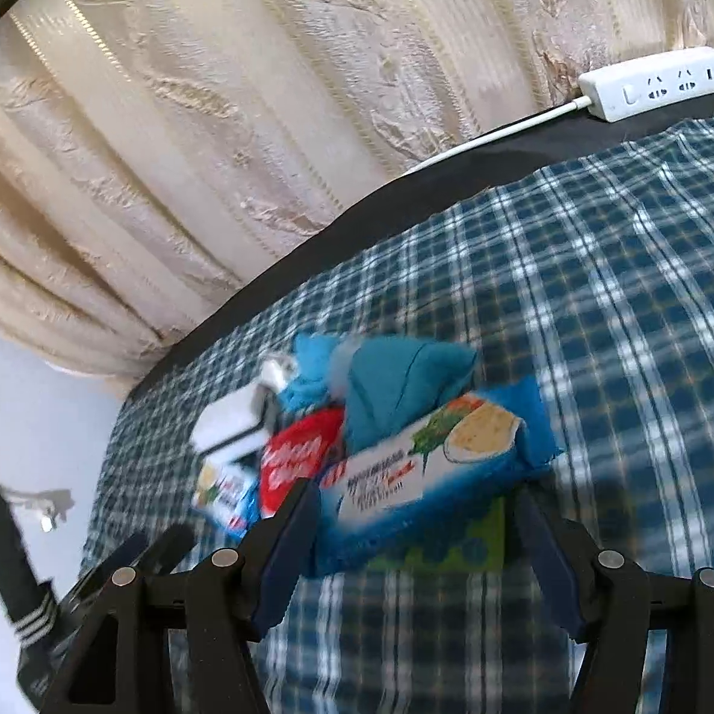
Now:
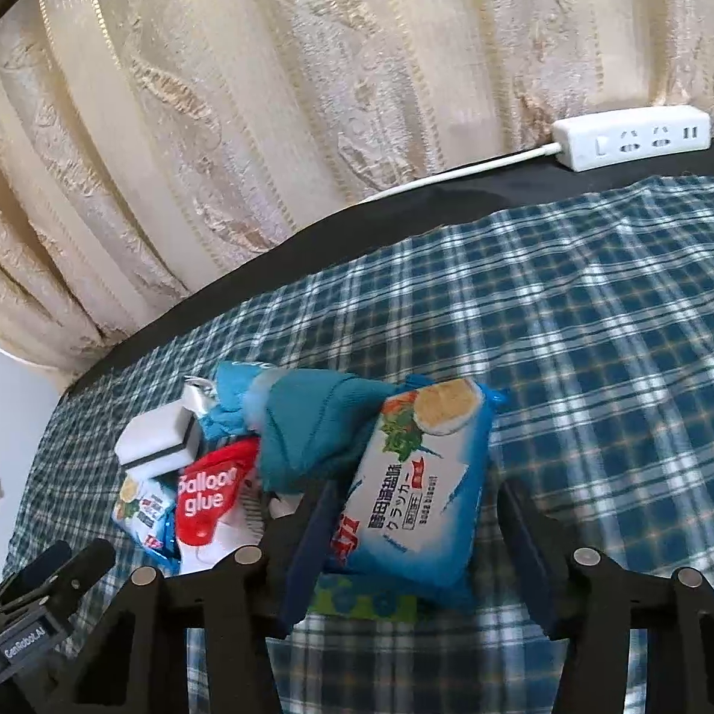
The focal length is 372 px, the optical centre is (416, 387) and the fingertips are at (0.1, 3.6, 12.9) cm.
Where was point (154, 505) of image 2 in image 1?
[236, 486]
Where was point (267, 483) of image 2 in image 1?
[354, 448]
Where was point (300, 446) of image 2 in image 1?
[387, 407]
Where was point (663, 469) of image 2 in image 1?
out of view
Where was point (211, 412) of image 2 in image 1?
[291, 384]
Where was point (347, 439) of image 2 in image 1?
[435, 396]
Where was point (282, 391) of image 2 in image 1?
[363, 357]
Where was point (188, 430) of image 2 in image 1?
[264, 410]
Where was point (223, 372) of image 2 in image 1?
[302, 345]
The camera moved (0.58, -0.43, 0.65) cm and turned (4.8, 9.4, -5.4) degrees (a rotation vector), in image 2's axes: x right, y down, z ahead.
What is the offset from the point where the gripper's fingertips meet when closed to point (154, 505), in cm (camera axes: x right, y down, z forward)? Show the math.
Match in image 1: (236, 486)
Lens distortion: too large to triangulate
Estimated depth: about 16.7 cm
Right of the camera: about -15.1 cm
Down from the camera: about 6.8 cm
Offset = (right, down, depth) - fingertips = (-15.1, 6.8, 16.7) - (0.1, 3.6, 12.9) = (-15.2, 3.2, 3.8) cm
Is that point where the fingertips would close? no
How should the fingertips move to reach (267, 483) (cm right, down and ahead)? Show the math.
Match in image 1: (354, 448)
Lens distortion: too large to triangulate
Estimated depth: about 13.2 cm
Right of the camera: about -5.7 cm
Down from the camera: about 3.7 cm
Offset = (right, down, depth) - fingertips = (-5.7, 3.7, 13.2) - (0.1, 3.6, 12.9) = (-5.8, 0.1, 0.3) cm
Is that point where the fingertips would close? no
